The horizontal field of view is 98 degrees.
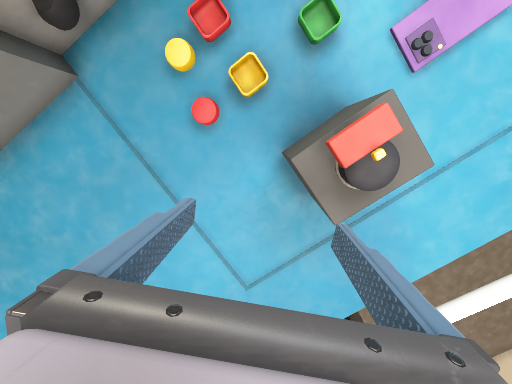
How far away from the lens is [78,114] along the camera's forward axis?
39.2 cm

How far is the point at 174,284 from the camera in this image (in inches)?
18.29

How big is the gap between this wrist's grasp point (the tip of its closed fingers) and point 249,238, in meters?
0.237

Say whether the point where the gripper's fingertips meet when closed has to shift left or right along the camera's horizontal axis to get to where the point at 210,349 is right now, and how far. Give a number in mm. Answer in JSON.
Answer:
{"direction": "left", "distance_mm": 19}

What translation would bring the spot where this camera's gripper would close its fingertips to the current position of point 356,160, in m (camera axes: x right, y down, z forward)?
(0.085, -0.058, 0.001)

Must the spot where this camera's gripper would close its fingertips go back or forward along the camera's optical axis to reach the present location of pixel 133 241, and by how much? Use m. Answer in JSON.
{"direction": "back", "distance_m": 0.090}

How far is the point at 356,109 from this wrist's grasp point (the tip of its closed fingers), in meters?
0.180

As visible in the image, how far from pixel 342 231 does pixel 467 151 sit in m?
0.361

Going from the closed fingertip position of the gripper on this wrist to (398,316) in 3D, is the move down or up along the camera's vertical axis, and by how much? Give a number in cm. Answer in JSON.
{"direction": "down", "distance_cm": 3.0}

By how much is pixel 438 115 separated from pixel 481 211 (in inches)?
7.70

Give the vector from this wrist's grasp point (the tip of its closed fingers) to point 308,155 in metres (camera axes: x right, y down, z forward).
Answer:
(0.052, -0.070, 0.049)

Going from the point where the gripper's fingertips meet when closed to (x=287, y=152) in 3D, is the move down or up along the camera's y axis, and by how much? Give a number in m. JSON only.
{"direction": "up", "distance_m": 0.087}

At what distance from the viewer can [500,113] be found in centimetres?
36.5

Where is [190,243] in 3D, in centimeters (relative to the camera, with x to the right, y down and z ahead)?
(-12.9, 10.1, 44.1)

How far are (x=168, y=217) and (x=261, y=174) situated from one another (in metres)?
0.265

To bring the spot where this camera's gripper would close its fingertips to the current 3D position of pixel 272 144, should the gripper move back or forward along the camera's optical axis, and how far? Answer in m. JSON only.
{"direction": "forward", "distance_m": 0.185}

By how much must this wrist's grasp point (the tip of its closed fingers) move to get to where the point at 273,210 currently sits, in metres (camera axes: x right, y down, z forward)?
(0.025, 0.006, 0.213)

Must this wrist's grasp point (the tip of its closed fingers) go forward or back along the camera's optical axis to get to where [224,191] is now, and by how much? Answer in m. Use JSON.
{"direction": "forward", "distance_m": 0.208}

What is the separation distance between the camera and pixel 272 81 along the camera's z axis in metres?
0.367

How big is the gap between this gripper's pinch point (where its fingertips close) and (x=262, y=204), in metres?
0.211
